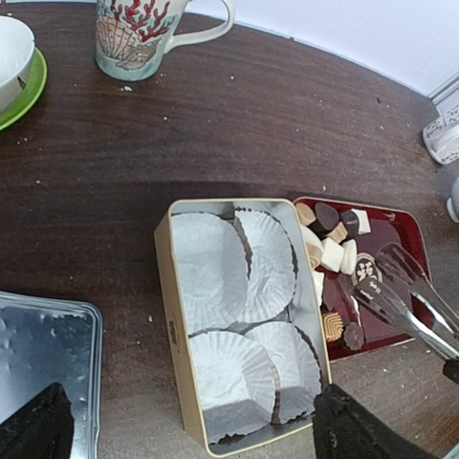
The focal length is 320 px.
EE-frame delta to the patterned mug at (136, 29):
5.3 cm to the left / 16.0 cm up / 24.1 cm forward.
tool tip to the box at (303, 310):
20.0 cm.
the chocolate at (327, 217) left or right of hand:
Right.
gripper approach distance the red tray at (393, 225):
29.5 cm.
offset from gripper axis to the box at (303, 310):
9.7 cm to the right / 8.0 cm down.
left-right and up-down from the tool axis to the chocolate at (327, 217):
14.0 cm to the right / 2.2 cm down.
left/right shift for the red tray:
27.3 cm to the right.
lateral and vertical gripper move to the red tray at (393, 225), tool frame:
27.3 cm to the right / 5.1 cm down.
